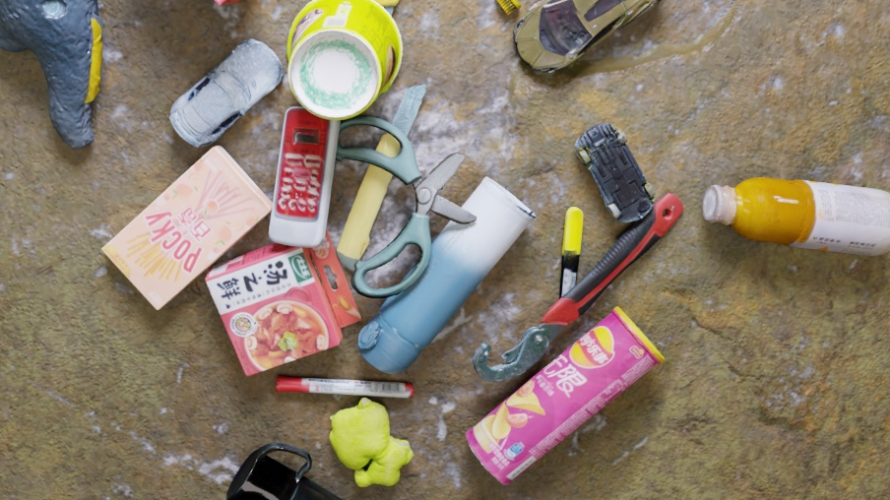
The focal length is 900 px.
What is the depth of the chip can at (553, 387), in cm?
93.7
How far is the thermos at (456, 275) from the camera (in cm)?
90.3
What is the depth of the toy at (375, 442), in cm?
96.2
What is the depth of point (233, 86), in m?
0.849
